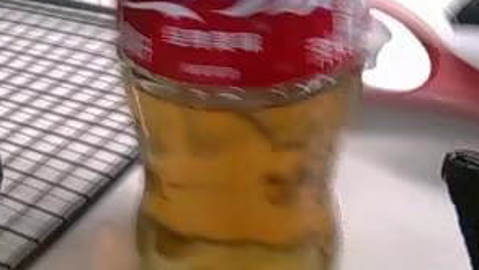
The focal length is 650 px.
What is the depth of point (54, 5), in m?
0.385
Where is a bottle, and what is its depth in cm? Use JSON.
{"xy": [244, 12], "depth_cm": 13.2}
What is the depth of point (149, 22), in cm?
14.0
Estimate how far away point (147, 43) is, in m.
0.143
